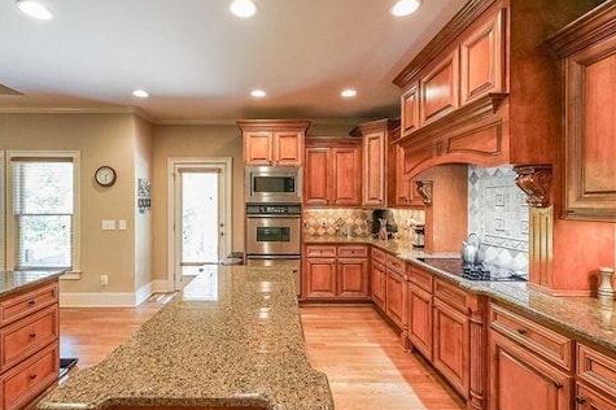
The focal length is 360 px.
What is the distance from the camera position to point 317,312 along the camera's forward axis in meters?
4.69

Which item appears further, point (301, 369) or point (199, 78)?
point (199, 78)

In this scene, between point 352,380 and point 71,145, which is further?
point 71,145

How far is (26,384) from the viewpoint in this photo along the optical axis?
2.18 meters

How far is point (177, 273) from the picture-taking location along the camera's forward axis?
5.51 meters

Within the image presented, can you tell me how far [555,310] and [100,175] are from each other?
16.3 feet

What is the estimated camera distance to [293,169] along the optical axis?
502 centimetres

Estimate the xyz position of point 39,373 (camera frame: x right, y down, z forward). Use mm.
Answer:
(-1937, 1212, 2339)

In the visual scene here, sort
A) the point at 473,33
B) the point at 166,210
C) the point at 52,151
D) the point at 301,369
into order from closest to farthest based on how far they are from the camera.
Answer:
the point at 301,369
the point at 473,33
the point at 52,151
the point at 166,210

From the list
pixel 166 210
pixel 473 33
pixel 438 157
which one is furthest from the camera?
pixel 166 210

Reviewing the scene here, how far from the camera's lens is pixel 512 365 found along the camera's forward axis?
209 centimetres

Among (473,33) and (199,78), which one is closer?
(473,33)

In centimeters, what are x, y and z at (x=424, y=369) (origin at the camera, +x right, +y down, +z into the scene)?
(99, 143, 322)

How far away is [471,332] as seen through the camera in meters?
2.42

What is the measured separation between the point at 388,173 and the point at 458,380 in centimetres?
297

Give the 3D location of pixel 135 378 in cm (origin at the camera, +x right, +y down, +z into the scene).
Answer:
(-52, 52, 100)

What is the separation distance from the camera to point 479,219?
3635 mm

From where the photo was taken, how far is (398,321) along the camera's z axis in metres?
3.90

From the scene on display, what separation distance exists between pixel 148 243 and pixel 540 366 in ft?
16.2

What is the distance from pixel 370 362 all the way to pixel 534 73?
2509 mm

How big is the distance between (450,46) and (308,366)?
255 centimetres

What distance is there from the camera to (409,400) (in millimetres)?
2693

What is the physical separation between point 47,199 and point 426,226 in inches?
192
